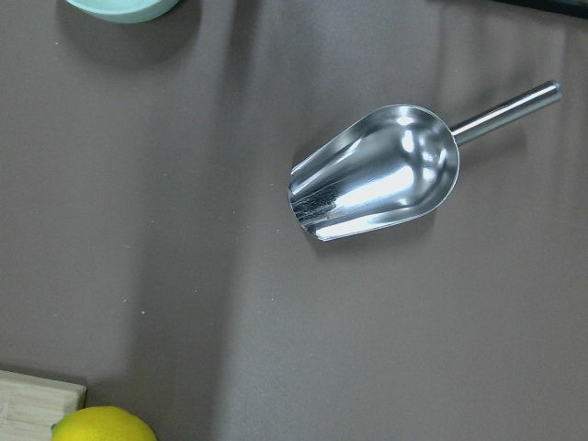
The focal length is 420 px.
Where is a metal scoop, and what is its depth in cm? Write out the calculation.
Position in the image: (389, 169)
Endpoints: (296, 214), (557, 84)
Span in pixels = √((557 − 296)² + (214 − 84)²) = 292 px
Physical span ≈ 24.0 cm
Depth = focal length × physical span ÷ span in pixels = 420 × 24.0 ÷ 292 = 34.5 cm
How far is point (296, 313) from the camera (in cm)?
39.1
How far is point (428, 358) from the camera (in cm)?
39.1
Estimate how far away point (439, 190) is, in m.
0.358
